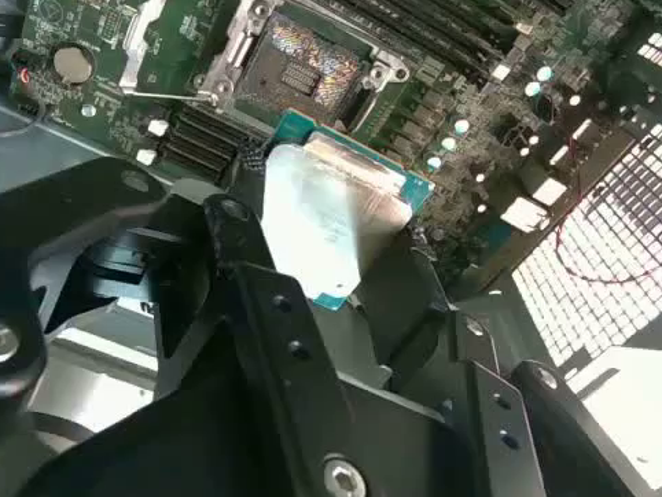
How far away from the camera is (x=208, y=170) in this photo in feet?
1.073

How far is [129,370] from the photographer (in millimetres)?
214

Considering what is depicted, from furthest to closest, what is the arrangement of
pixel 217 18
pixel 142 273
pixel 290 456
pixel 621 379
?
pixel 217 18
pixel 621 379
pixel 142 273
pixel 290 456

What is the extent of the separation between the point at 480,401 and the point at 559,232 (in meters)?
0.250

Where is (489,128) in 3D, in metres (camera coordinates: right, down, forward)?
(0.091, -0.069, 0.321)

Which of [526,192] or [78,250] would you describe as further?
[526,192]

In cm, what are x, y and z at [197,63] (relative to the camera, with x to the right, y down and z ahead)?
(-7.3, -10.1, 29.1)

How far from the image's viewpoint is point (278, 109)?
0.305m

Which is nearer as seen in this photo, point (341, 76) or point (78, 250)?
point (78, 250)

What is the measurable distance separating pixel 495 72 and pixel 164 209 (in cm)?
22.9

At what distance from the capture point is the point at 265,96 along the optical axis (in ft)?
0.985

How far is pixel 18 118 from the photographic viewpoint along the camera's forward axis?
293mm

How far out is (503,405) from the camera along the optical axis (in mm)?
91

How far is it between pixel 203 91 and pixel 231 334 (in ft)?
0.771

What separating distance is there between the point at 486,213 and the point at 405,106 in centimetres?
9.1

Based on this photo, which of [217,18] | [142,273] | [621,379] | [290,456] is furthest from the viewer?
[217,18]

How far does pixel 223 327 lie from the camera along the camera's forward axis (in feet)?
0.285

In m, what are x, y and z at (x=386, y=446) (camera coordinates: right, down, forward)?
(0.008, 0.028, 0.077)

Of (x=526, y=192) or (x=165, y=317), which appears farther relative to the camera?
(x=526, y=192)

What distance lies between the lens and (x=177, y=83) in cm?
29.6

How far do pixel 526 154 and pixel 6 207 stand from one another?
1.000 feet

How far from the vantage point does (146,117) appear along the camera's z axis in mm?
306

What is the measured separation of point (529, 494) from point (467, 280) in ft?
0.946
